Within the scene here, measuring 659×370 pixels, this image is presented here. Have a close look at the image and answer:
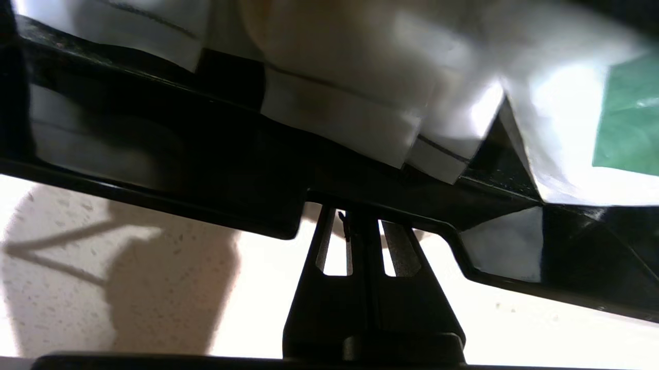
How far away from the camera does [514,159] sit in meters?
0.118

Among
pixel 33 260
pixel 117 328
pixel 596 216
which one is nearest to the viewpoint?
pixel 596 216

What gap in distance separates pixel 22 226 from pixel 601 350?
0.356m

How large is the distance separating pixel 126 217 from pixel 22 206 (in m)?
0.042

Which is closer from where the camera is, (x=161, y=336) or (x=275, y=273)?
(x=275, y=273)

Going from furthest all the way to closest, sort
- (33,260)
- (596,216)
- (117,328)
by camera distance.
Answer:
(117,328)
(33,260)
(596,216)

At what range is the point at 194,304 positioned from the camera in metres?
0.187

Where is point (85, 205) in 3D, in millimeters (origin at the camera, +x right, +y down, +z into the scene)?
(-106, 8, 144)

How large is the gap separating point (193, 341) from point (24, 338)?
3.97 inches

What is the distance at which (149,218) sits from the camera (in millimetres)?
150

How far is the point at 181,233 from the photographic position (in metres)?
0.155

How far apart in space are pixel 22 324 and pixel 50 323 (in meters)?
0.015

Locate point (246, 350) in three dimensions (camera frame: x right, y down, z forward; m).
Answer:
(-0.054, 0.106, 0.216)

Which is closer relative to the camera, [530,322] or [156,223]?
[156,223]

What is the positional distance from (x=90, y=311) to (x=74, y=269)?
0.123ft

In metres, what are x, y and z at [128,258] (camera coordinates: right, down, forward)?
(-0.099, 0.035, 0.163)

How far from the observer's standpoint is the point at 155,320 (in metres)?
0.195

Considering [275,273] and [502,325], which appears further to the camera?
[502,325]

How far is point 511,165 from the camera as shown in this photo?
0.394 ft

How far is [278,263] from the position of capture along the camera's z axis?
0.169m

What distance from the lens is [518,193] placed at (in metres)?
0.127

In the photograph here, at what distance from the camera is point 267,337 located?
0.680 feet
